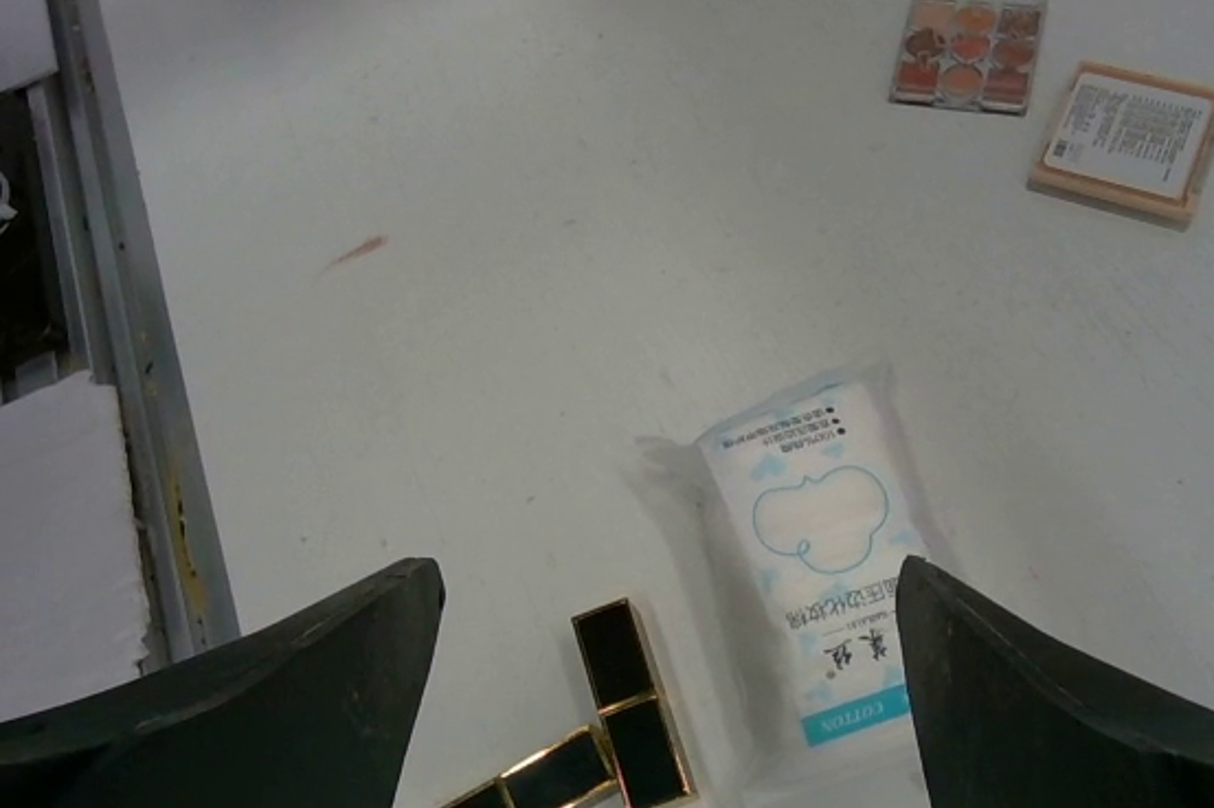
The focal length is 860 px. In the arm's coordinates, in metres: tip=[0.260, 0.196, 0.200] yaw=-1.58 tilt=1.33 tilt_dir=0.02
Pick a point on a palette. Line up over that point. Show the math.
Palette: pixel (969, 51)
Going straight down, the gripper lands at: (743, 742)
Error right in the image ≈ 0.115 m
Error up in the image ≈ 0.324 m
Image right, in the arm's axes = (cos(yaw), sin(yaw)) = (cos(-1.58), sin(-1.58)) = (-0.009, -1.000)
Image up, in the arm's axes = (-sin(yaw), cos(yaw)) = (1.000, -0.009)
Move = error right × image right + error up × image up = 0.115 × (-0.009, -1.000) + 0.324 × (1.000, -0.009) = (0.323, -0.118) m
New position = tip + move = (0.260, 0.196) + (0.323, -0.118) = (0.583, 0.078) m
Length of the move = √(0.323² + (-0.118)²) = 0.344 m
Lined up to begin with (within 0.02 m)? 0.344 ≥ 0.02, so no
